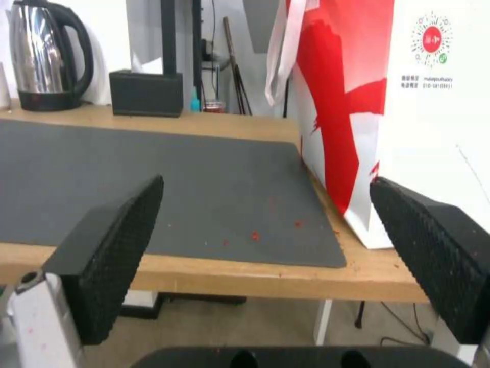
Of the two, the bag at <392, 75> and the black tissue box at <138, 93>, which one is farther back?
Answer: the black tissue box
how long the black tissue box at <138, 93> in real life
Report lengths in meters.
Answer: around 0.211 meters
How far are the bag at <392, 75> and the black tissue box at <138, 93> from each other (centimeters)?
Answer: around 70.4 centimeters
